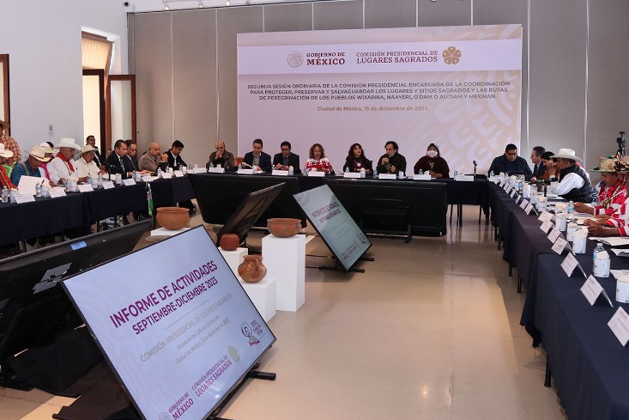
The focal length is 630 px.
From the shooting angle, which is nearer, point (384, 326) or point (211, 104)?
point (384, 326)

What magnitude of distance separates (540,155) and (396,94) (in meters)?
2.83

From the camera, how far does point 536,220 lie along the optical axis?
4.96 m

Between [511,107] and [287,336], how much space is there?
756cm

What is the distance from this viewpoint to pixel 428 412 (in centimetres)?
298

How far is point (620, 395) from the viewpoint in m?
1.82

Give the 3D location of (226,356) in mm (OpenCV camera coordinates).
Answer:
(-413, 678, 2949)

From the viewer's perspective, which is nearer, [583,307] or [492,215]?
[583,307]

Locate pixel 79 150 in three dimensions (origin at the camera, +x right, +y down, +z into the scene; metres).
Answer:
(-2.94, -0.74, 7.70)

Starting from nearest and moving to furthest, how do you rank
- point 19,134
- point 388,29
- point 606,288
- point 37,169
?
point 606,288 < point 37,169 < point 19,134 < point 388,29

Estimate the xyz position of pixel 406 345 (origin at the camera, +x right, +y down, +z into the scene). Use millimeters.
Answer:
(547, 811, 3879)

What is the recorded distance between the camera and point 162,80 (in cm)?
1197

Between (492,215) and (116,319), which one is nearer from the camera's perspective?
(116,319)

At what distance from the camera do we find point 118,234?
3.00 m

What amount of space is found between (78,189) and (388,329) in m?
3.78

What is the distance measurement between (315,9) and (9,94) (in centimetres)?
535

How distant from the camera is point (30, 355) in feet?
10.3

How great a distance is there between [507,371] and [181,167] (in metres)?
6.32

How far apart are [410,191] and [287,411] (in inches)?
169

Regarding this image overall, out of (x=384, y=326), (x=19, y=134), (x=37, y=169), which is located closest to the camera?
(x=384, y=326)

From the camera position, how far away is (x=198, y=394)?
104 inches

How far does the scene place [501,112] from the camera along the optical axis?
10.4 metres

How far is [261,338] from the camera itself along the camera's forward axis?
11.1ft
